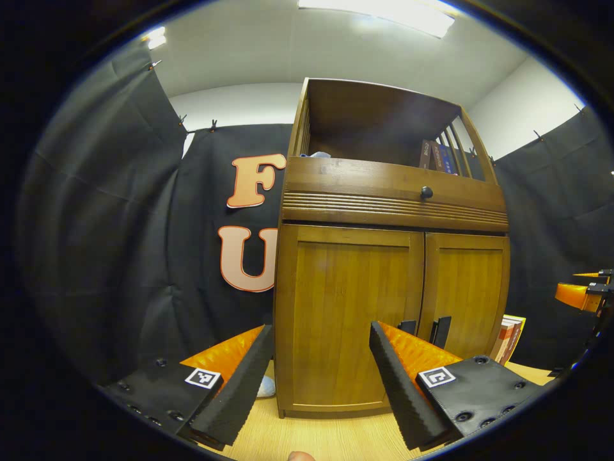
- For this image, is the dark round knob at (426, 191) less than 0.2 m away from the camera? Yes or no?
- No.
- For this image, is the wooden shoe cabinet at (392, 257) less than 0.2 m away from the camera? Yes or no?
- No.
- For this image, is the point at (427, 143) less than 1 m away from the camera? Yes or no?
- Yes.
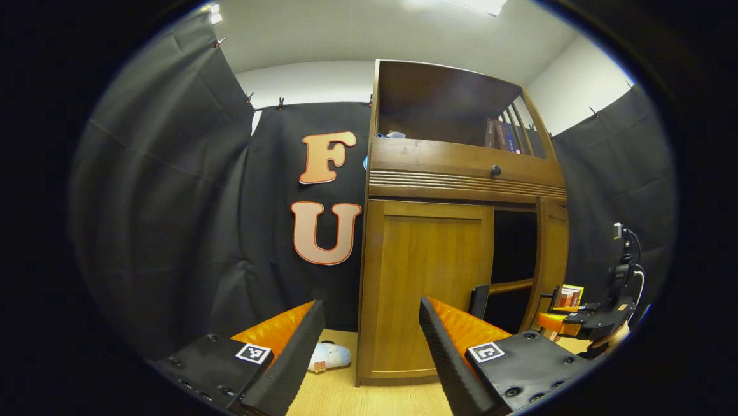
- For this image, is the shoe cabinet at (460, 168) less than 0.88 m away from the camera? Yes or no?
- Yes.
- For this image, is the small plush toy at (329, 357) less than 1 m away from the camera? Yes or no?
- Yes.
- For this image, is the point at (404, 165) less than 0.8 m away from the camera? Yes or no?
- Yes.
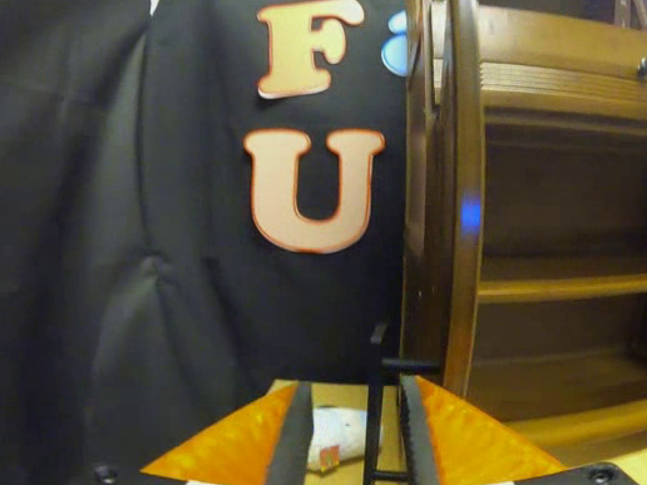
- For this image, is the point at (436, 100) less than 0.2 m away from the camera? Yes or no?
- No.
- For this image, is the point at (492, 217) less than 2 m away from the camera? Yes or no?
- Yes.
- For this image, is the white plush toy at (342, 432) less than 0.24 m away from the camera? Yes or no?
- No.
